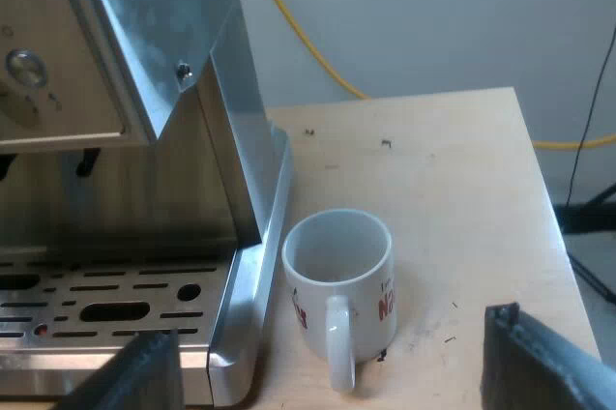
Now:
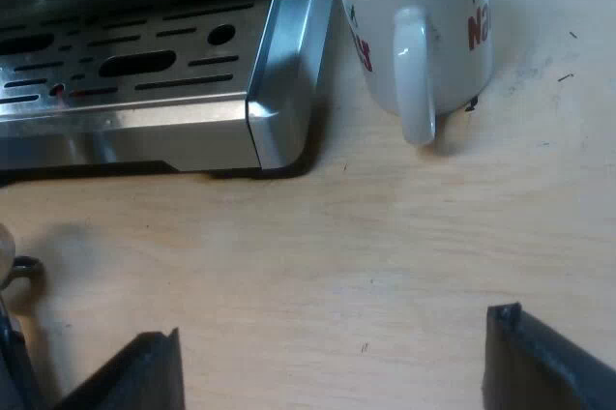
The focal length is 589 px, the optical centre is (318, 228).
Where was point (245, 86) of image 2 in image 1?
[207, 339]
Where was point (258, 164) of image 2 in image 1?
[211, 402]
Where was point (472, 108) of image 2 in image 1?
[382, 359]
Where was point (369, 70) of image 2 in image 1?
[305, 327]
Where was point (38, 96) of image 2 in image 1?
[23, 333]
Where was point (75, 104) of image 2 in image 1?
[58, 344]
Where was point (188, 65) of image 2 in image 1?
[160, 317]
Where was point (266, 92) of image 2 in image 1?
[224, 345]
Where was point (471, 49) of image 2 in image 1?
[381, 320]
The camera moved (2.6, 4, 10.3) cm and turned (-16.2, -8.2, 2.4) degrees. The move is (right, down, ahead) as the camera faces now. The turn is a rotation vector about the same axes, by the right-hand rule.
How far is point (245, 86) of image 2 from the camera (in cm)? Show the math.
In image 1: (207, 339)
Lens distortion: small
With the camera's turn undone = (207, 339) rotated by (16.2, 8.2, -2.4) degrees = (295, 173)
Parallax in y = 173 - 86 = 87 px
Pixels from centre = 173 - 228 = -55 px
Depth = (focal length * move down - pixels from centre * move ahead) / parallax = (589 * 4 - (-55) * 10.3) / 87 = (2356 - (-566.5)) / 87 = 2922.5 / 87 = 33.6 cm
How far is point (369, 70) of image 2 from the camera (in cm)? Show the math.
In image 1: (305, 327)
Lens distortion: small
With the camera's turn undone = (305, 327) rotated by (16.2, 8.2, -2.4) degrees = (391, 158)
Parallax in y = 158 - 70 = 88 px
Pixels from centre = 158 - 228 = -70 px
Depth = (focal length * move down - pixels from centre * move ahead) / parallax = (589 * 4 - (-70) * 10.3) / 88 = (2356 - (-721)) / 88 = 3077 / 88 = 35.0 cm
